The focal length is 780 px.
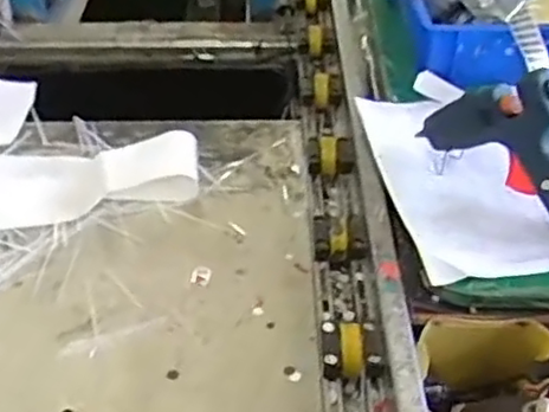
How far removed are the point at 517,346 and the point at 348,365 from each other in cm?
16.4

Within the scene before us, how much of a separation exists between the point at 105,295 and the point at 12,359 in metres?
0.112

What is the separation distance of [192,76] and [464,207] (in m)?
0.700

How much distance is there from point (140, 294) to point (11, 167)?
0.301 m

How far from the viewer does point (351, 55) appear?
1092mm

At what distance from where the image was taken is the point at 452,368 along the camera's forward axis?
0.736m

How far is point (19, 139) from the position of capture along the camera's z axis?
41.78 inches

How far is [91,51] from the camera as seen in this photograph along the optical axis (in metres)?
1.340

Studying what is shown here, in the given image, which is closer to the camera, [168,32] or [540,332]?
[540,332]

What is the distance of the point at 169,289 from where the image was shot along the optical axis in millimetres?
818

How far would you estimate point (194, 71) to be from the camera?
132.3 cm

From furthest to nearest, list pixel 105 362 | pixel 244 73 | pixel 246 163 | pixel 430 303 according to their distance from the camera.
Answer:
pixel 244 73 → pixel 246 163 → pixel 105 362 → pixel 430 303

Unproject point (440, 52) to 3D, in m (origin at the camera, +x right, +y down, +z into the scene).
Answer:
(0.194, -0.178, 0.896)

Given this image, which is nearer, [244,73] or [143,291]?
[143,291]

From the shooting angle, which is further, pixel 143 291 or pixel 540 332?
pixel 143 291

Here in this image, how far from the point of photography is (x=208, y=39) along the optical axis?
1350 mm

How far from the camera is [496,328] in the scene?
2.262ft

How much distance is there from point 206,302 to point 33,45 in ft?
2.440

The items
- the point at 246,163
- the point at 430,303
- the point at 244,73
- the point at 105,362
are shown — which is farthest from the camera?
the point at 244,73

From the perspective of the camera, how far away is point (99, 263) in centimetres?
84.2

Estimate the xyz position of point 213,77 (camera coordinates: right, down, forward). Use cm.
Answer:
(-10.3, -21.8, 132.9)

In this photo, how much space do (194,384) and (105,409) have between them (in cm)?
8.0

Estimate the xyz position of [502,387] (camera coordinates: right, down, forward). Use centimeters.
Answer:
(22.0, 17.6, 74.2)
